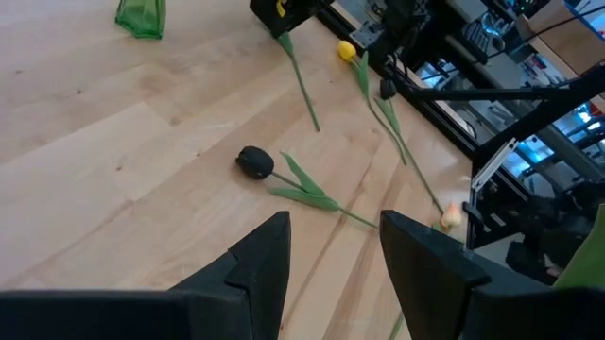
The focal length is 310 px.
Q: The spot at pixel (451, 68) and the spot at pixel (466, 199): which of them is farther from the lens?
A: the spot at pixel (451, 68)
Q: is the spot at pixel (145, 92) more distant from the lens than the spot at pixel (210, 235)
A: yes
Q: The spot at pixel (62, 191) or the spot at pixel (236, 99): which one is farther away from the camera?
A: the spot at pixel (236, 99)
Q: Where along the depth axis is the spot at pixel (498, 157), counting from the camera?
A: 0.708 meters
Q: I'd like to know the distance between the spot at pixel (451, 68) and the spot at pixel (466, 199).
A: 0.740 meters
